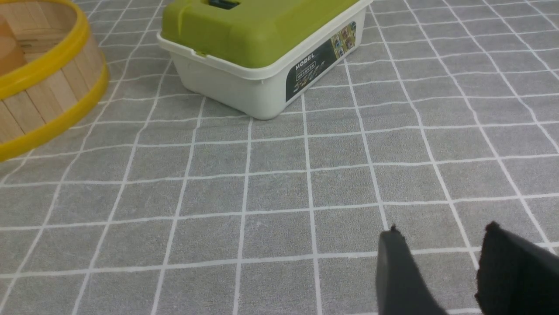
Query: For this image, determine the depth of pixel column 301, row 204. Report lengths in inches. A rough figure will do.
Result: 11 inches
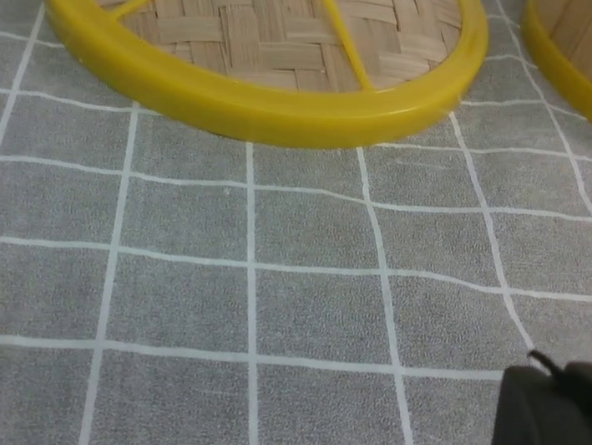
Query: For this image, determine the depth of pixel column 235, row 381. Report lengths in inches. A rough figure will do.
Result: 9 inches
